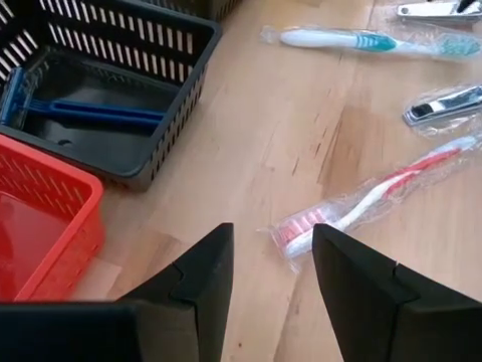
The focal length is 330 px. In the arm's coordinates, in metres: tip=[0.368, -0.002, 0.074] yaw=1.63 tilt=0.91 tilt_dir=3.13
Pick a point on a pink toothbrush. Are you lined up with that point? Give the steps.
Pink toothbrush: pixel (375, 196)
Where the gripper would land if lowered vertically: (253, 296)
Offset right in the picture ≈ 0.079 m
Offset up in the picture ≈ 0.061 m
Picture right, in the arm's axes = (cos(yaw), sin(yaw)) = (cos(1.63), sin(1.63)) = (-0.059, 0.998)
Picture up, in the arm's axes = (-sin(yaw), cos(yaw)) = (-0.998, -0.059)
Move = offset right * picture right + offset up * picture up = 0.079 * (-0.059, 0.998) + 0.061 * (-0.998, -0.059) = (-0.066, 0.075) m
New position = tip + move = (0.368, -0.002) + (-0.066, 0.075) = (0.302, 0.073) m
Length of the move = sqrt((-0.066)^2 + 0.075^2) = 0.100 m
Lined up (within 0.02 m)? 0.100 >= 0.02, so no
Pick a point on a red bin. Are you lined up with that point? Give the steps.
Red bin: pixel (12, 217)
Where the gripper would land if lowered vertically: (253, 296)
Offset right in the picture ≈ -0.138 m
Offset up in the picture ≈ 0.040 m
Picture right, in the arm's axes = (cos(yaw), sin(yaw)) = (cos(1.63), sin(1.63)) = (-0.059, 0.998)
Picture up, in the arm's axes = (-sin(yaw), cos(yaw)) = (-0.998, -0.059)
Move = offset right * picture right + offset up * picture up = -0.138 * (-0.059, 0.998) + 0.040 * (-0.998, -0.059) = (-0.032, -0.140) m
New position = tip + move = (0.368, -0.002) + (-0.032, -0.140) = (0.336, -0.142) m
Length of the move = sqrt((-0.032)^2 + (-0.140)^2) = 0.144 m
Lined up (within 0.02 m)? 0.144 >= 0.02, so no
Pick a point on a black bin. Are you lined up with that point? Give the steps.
Black bin: pixel (123, 151)
Where the gripper would land if lowered vertically: (253, 296)
Offset right in the picture ≈ -0.084 m
Offset up in the picture ≈ 0.088 m
Picture right, in the arm's axes = (cos(yaw), sin(yaw)) = (cos(1.63), sin(1.63)) = (-0.059, 0.998)
Picture up, in the arm's axes = (-sin(yaw), cos(yaw)) = (-0.998, -0.059)
Move = offset right * picture right + offset up * picture up = -0.084 * (-0.059, 0.998) + 0.088 * (-0.998, -0.059) = (-0.083, -0.089) m
New position = tip + move = (0.368, -0.002) + (-0.083, -0.089) = (0.285, -0.091) m
Length of the move = sqrt((-0.083)^2 + (-0.089)^2) = 0.122 m
Lined up (within 0.02 m)? 0.122 >= 0.02, so no
